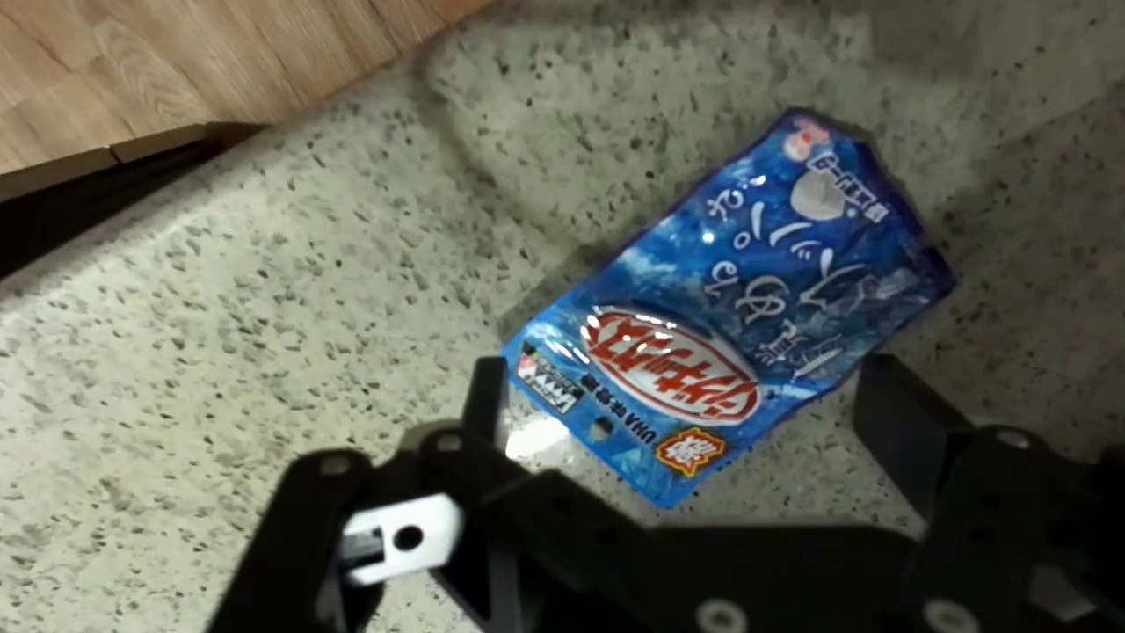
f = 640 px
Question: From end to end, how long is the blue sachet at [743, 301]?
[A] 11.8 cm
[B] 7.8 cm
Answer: [A] 11.8 cm

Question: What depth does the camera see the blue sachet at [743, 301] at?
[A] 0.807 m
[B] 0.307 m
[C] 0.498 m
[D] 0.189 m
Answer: [D] 0.189 m

